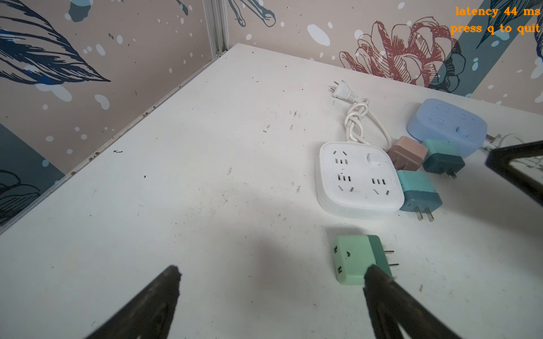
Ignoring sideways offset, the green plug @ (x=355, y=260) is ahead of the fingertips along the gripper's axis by 6.3 cm.
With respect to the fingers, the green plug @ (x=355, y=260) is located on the right.
